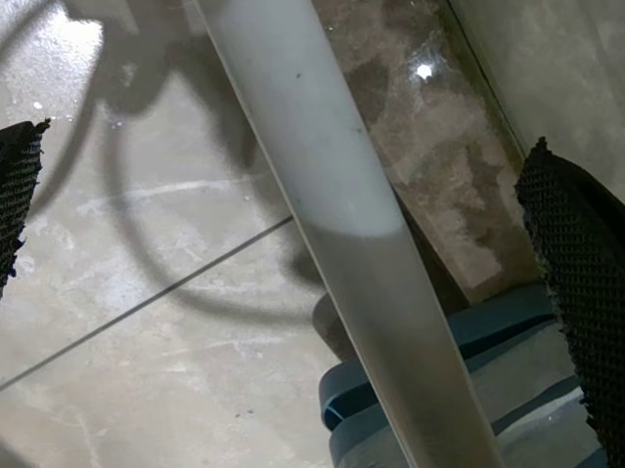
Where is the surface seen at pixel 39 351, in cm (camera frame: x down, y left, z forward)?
(5.3, 12.3, 27.5)

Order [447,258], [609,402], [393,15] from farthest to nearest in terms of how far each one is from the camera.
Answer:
[447,258] > [393,15] > [609,402]

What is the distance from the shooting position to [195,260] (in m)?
0.26

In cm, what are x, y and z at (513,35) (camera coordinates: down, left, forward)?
(-5.7, -5.6, 18.6)

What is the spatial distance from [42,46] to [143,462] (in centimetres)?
21.8

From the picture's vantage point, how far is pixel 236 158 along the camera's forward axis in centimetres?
24.0

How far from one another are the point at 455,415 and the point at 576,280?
0.03 m

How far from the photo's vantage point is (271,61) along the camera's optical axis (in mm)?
91

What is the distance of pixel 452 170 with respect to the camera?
0.21 metres

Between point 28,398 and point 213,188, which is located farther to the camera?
point 28,398

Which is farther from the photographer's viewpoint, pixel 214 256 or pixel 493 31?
pixel 214 256

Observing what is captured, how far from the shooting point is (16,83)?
0.689 ft

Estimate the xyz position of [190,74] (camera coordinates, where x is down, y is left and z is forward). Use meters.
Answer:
(-0.057, 0.044, 0.220)

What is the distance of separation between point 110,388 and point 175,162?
0.12m

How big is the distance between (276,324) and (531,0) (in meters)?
0.17

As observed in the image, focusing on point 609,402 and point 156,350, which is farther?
point 156,350

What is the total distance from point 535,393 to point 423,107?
0.303 ft

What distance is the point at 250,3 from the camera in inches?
3.54

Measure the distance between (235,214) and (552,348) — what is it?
0.396 feet

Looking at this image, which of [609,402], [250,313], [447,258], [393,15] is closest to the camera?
[609,402]

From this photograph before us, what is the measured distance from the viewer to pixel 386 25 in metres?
0.19

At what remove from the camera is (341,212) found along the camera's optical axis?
0.10m

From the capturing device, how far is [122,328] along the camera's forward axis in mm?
275
